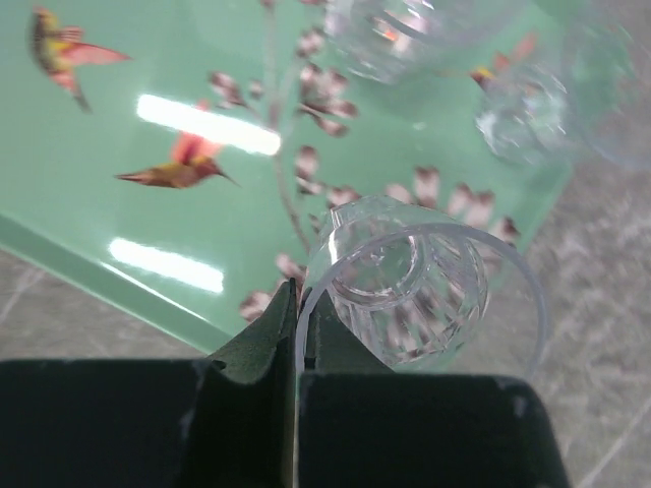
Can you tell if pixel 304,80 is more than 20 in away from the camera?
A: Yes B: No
B
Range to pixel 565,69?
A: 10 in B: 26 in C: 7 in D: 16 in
A
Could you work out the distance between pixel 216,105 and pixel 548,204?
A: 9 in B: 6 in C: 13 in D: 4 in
A
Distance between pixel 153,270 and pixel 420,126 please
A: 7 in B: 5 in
A
